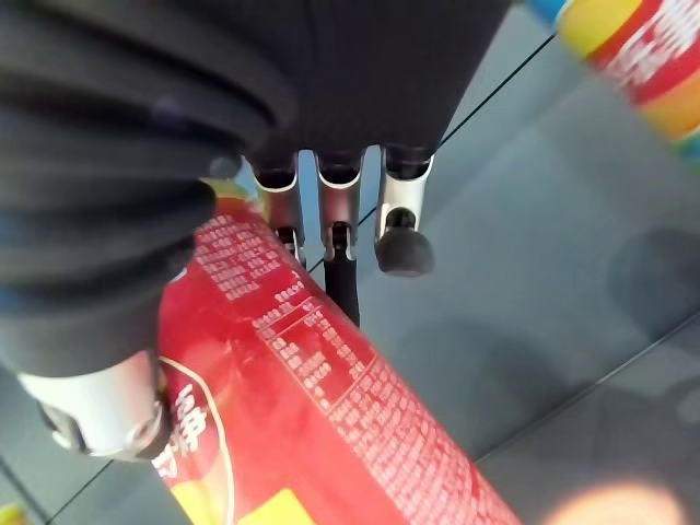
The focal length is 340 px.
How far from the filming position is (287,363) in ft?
0.27

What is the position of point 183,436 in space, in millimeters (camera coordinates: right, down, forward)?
(-34, 36, 80)

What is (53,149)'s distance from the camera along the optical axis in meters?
0.04

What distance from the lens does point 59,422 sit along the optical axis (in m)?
0.07

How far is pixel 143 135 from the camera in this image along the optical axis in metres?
0.05

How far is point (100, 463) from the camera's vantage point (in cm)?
46.0

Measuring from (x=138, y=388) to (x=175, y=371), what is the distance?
0.01m

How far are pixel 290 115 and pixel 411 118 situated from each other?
0.083 feet

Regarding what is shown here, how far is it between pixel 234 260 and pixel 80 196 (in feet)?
0.15

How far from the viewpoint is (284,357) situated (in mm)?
84

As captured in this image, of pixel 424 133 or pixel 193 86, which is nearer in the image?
pixel 193 86

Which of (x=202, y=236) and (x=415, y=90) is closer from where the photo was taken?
(x=415, y=90)

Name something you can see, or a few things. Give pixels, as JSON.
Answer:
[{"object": "red tube", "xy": [327, 416]}]

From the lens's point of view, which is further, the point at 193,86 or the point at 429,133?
the point at 429,133

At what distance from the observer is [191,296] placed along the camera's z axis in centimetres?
8.6

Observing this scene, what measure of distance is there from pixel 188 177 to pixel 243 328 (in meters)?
0.04

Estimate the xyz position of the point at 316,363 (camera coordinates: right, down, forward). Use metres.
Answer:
(-0.004, 0.021, 0.085)

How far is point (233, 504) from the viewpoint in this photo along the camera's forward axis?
7.4 centimetres
